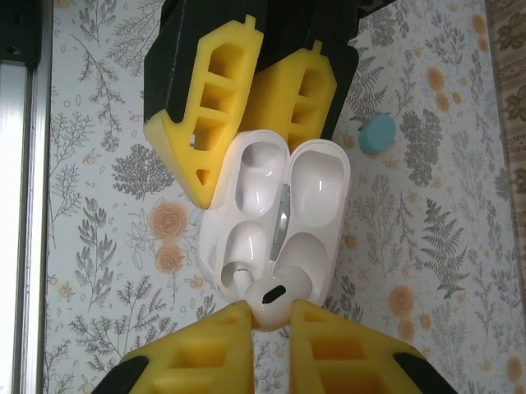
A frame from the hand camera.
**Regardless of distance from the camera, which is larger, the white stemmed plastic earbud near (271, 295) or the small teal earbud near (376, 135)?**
The small teal earbud.

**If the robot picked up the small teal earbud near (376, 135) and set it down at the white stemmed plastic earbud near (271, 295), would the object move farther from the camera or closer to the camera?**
Closer.

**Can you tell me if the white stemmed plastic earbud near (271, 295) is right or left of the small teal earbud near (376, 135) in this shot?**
Left.

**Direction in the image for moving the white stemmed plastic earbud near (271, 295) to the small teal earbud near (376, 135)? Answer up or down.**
Up.

